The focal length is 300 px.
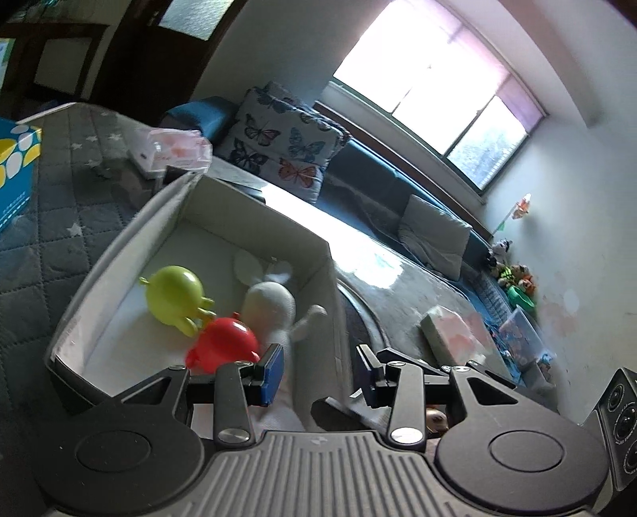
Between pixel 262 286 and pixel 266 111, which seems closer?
pixel 262 286

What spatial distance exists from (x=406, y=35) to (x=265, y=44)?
1.42m

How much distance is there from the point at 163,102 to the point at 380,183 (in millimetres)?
1677

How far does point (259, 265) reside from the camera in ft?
1.11

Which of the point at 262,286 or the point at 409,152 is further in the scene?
the point at 409,152

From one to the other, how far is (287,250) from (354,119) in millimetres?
2363

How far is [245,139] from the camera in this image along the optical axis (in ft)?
4.61

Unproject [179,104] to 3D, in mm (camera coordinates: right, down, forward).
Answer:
(-1013, -1189, 1622)

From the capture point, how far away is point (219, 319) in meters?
0.21

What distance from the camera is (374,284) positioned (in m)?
0.52

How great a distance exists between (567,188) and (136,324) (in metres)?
2.98

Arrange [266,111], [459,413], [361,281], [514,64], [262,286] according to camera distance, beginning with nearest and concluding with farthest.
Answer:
[459,413] < [262,286] < [361,281] < [266,111] < [514,64]

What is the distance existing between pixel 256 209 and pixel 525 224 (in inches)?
109.16

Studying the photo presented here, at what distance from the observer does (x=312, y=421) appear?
211 millimetres

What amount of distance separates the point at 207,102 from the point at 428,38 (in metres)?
2.13

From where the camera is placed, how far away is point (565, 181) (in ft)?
6.27

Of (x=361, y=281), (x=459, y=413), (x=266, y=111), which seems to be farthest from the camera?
(x=266, y=111)

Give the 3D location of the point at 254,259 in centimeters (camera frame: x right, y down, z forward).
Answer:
(-8.2, -1.8, 34.2)

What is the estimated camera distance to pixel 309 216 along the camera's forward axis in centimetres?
57.8

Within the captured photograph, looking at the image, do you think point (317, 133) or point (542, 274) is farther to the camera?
point (542, 274)

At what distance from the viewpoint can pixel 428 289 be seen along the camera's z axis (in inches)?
26.54

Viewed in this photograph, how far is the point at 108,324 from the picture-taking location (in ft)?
0.61

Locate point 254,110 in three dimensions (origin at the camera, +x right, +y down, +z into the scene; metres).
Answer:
(-0.378, -0.888, 1.387)
